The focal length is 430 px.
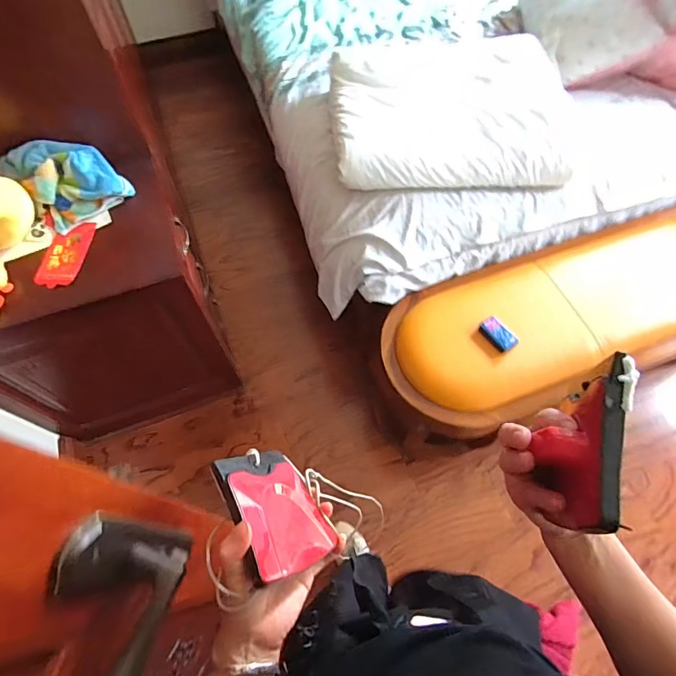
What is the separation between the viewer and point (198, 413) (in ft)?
5.032

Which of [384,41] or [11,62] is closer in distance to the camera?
[11,62]

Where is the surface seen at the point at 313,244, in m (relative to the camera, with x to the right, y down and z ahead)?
(-0.073, -0.285, 1.297)

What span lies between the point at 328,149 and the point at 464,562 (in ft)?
4.262

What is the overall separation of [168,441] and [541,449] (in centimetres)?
148.1

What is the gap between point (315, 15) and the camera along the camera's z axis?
5.168 ft

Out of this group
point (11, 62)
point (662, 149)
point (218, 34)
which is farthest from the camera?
point (218, 34)

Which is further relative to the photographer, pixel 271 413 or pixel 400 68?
pixel 271 413

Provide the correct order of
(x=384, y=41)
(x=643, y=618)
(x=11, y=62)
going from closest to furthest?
1. (x=643, y=618)
2. (x=11, y=62)
3. (x=384, y=41)

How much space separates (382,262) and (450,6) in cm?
115.2

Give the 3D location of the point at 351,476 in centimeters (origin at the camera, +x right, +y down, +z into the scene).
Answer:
(4.6, 47.7, 147.2)

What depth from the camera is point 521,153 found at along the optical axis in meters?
1.110

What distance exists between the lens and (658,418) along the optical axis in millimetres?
1547

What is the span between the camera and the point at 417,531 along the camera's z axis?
4.504ft

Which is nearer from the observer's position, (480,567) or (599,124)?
(599,124)

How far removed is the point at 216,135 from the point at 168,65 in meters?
0.414

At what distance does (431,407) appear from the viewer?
107.7cm

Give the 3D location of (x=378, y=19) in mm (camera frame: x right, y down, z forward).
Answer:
(149, -1160, 1553)

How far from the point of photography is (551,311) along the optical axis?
45.66 inches

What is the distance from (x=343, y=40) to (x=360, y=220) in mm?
787

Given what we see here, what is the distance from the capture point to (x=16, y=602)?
25.3 cm

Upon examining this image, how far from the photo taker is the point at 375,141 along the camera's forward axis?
1.150 metres

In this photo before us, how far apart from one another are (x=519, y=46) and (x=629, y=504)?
1.489 m
